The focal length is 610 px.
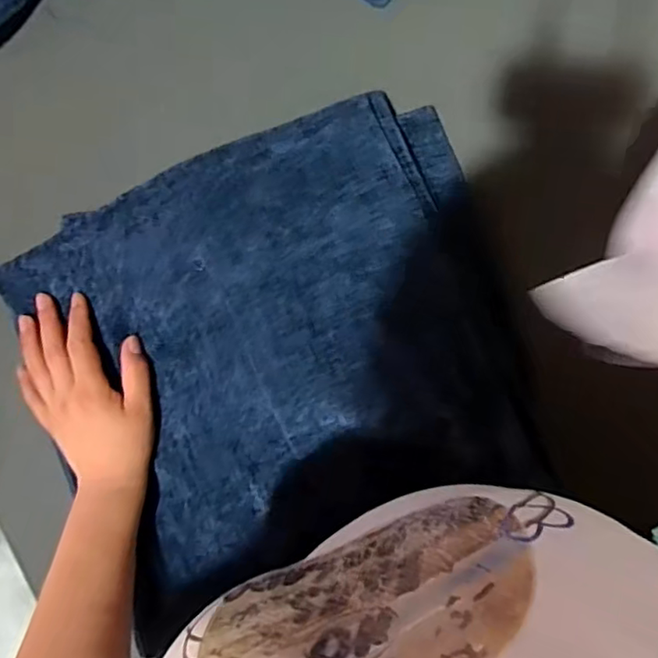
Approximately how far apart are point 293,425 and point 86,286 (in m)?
0.217

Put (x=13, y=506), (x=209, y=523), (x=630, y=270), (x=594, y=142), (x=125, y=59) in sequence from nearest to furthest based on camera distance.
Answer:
(x=630, y=270) → (x=594, y=142) → (x=209, y=523) → (x=13, y=506) → (x=125, y=59)

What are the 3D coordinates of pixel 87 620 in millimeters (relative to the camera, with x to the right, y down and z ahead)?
(-176, 213, 460)

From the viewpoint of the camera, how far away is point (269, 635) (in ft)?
0.972

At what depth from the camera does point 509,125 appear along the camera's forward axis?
489 millimetres

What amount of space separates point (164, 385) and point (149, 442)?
1.96 inches

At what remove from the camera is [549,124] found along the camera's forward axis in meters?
0.489

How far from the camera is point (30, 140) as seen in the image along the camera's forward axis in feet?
2.096

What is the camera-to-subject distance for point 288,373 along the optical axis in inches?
19.52

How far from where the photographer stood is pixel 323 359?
0.500m

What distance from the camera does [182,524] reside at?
53.8cm

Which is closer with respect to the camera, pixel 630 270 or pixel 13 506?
pixel 630 270

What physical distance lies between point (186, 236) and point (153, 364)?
4.68 inches

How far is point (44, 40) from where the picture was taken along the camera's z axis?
61.0cm

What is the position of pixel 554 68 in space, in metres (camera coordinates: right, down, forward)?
(0.184, -0.212, 0.483)

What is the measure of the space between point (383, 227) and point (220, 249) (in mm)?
134

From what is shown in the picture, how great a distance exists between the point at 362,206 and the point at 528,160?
14.3 cm

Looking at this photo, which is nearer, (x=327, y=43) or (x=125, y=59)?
(x=125, y=59)

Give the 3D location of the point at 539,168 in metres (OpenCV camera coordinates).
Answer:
(0.174, -0.132, 0.492)

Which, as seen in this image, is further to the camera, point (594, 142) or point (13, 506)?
point (13, 506)

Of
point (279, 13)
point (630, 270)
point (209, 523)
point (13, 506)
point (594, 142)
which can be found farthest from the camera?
point (279, 13)

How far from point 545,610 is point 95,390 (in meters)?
0.395

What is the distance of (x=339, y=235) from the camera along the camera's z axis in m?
0.500
